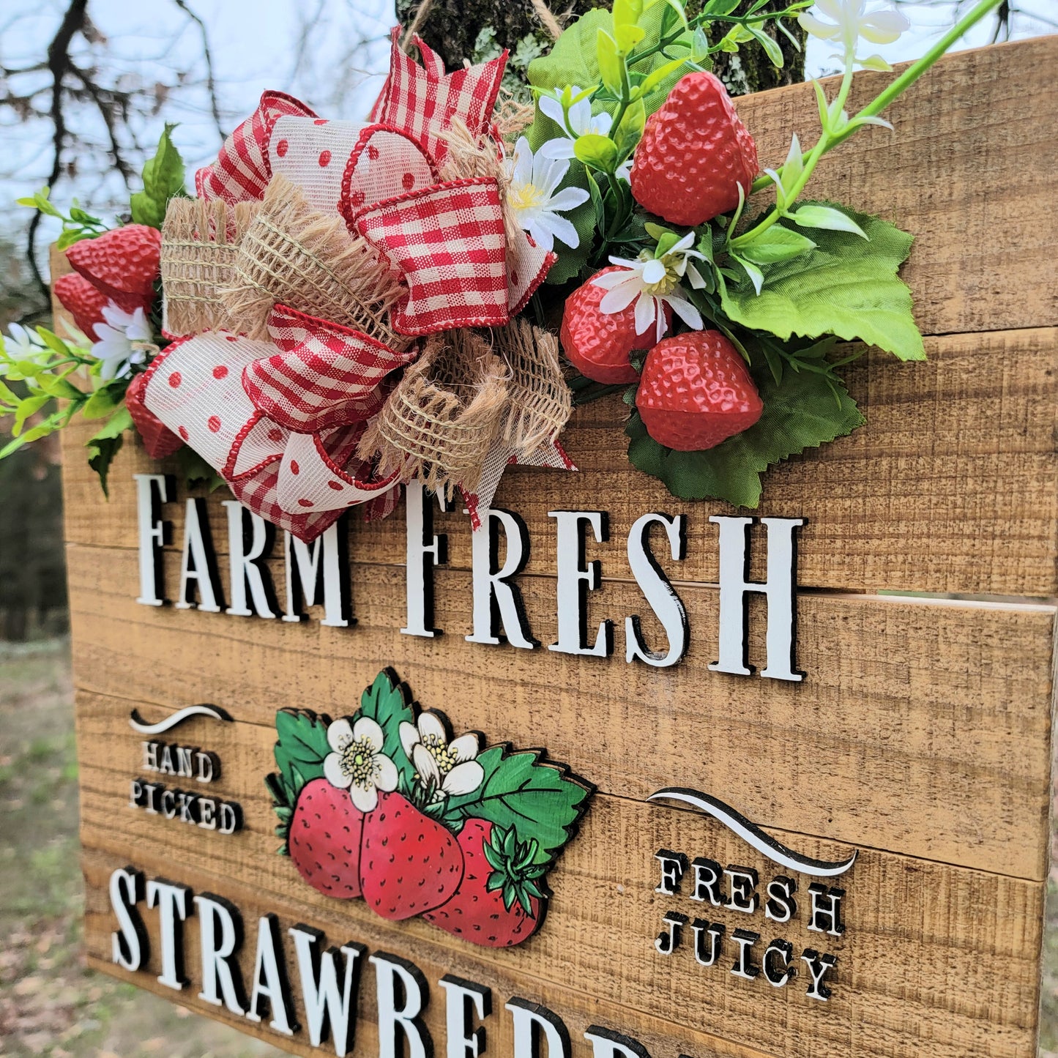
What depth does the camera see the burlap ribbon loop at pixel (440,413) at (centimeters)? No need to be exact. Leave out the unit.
39

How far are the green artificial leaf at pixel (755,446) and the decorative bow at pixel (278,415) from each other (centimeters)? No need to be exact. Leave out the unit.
17

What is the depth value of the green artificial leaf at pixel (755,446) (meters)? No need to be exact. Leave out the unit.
0.39

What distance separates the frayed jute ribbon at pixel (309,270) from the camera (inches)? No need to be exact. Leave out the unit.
15

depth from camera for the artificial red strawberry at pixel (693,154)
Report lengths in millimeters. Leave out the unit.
352

